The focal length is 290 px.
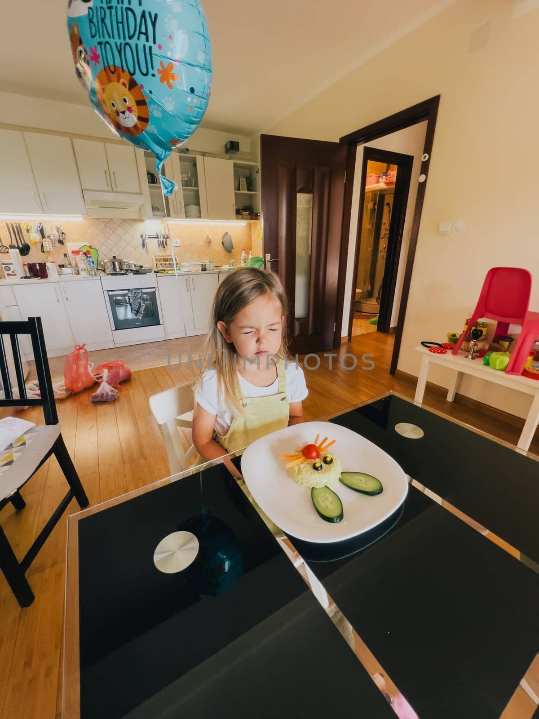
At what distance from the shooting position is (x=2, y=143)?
2.87 m

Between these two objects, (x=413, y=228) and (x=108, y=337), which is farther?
(x=108, y=337)

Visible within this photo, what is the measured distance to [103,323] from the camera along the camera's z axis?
133 inches

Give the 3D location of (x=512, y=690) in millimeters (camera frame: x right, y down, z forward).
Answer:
(291, 397, 351)

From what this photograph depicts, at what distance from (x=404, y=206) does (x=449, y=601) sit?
3.96 m

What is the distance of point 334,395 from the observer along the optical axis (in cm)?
235

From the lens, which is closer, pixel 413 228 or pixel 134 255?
pixel 413 228

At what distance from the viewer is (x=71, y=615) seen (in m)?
0.44

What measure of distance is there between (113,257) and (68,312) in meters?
0.96

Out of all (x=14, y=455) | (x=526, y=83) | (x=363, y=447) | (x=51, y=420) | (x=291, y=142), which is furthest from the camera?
(x=291, y=142)

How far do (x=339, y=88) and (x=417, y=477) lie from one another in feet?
11.0

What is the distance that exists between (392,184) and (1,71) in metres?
4.40

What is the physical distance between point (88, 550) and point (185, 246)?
4118 millimetres

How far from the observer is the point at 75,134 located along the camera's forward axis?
10.3 feet

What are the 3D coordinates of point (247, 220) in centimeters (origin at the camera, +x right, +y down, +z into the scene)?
(-32, -202, 425)

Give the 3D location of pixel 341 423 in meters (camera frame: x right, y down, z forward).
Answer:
(0.22, 0.20, 0.92)

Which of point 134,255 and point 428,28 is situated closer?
point 428,28

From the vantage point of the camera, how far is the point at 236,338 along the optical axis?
0.87 metres

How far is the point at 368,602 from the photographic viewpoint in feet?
1.46

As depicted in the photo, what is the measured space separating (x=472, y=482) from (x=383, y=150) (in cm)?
353

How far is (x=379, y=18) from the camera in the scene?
1.95 m

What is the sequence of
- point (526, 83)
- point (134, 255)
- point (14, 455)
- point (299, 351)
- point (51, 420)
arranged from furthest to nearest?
point (134, 255), point (299, 351), point (526, 83), point (51, 420), point (14, 455)

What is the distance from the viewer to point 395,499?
1.86ft
